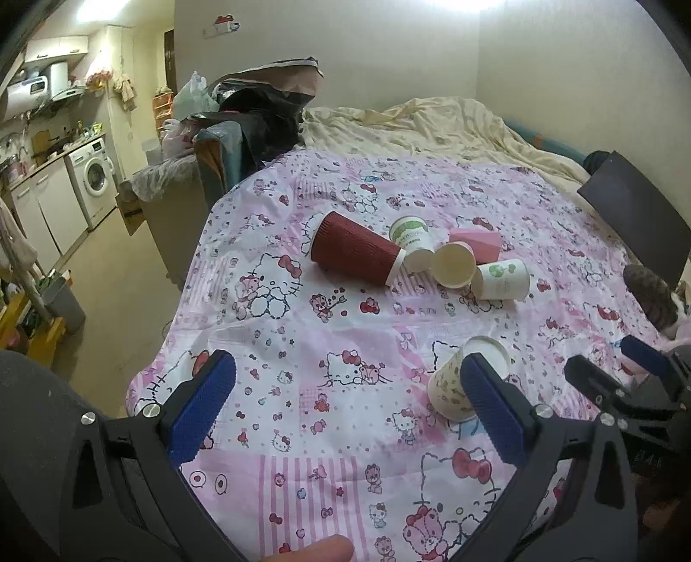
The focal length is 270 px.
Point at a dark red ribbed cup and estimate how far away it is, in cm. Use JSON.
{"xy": [344, 247], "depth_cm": 37.0}
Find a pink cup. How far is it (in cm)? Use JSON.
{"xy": [486, 242], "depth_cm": 42.0}
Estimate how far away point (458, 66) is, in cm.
131.1
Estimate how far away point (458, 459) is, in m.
0.20
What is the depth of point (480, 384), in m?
0.09
